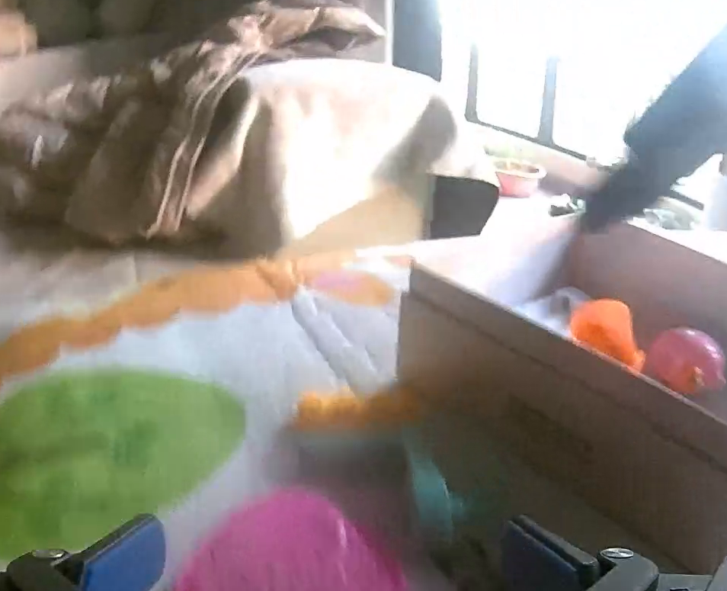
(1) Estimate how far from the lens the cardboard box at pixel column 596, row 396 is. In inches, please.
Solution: 8.5in.
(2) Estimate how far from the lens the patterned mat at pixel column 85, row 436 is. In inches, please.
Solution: 10.0in.
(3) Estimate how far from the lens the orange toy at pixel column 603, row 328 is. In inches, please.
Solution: 11.9in.
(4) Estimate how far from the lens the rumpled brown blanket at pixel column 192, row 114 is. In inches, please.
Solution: 24.0in.
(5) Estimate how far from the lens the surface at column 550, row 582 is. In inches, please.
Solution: 3.8in.
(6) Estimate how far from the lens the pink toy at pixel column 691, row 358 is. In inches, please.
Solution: 11.1in.
